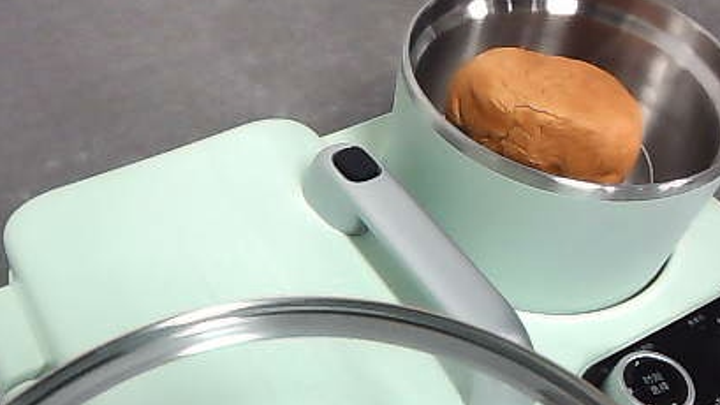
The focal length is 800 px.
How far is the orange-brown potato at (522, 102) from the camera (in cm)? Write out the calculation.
Physical size ≈ 9.2 cm
Edge pixels: (449, 79), (642, 141)
Size in pixels = sqrt((642 - 449)^2 + (141 - 79)^2) = 203 px
Depth = focal length * physical size / size in pixels = 800 * 9.2 / 203 = 36.3 cm
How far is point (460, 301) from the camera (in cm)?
30.1
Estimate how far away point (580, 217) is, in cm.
33.1
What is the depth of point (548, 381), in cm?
16.7
